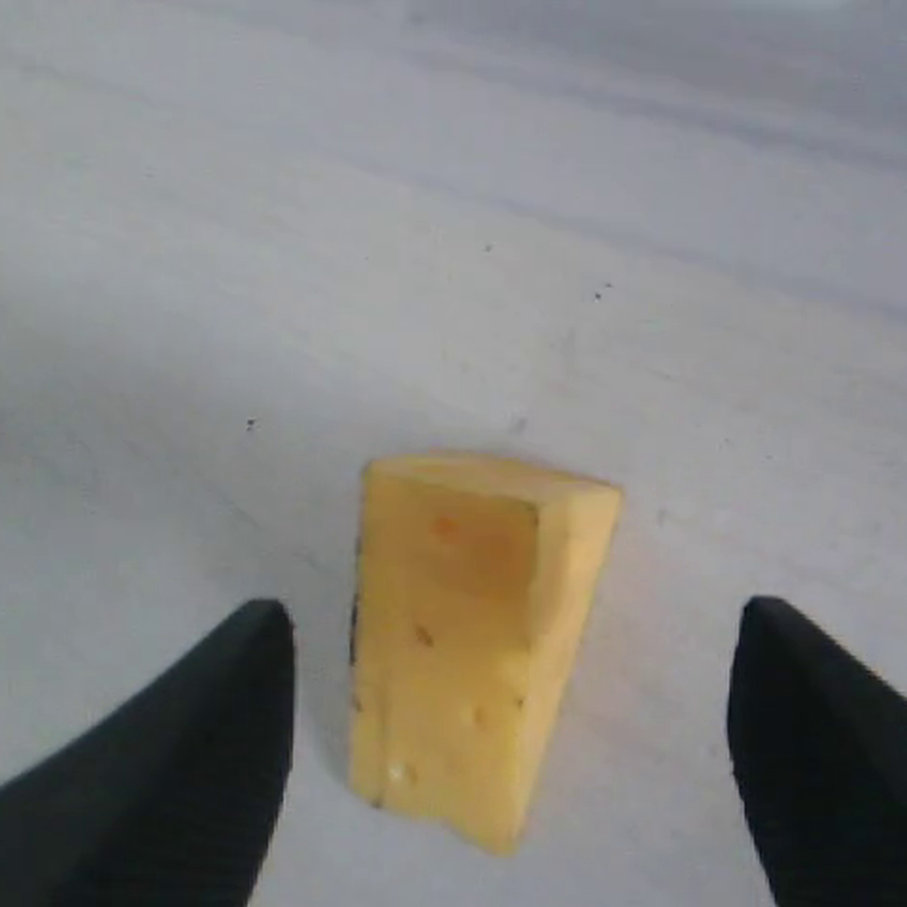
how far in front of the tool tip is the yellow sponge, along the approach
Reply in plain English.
1.1 inches along the approach axis.
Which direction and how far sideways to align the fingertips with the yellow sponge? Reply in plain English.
Something like 0.2 inches to the left.
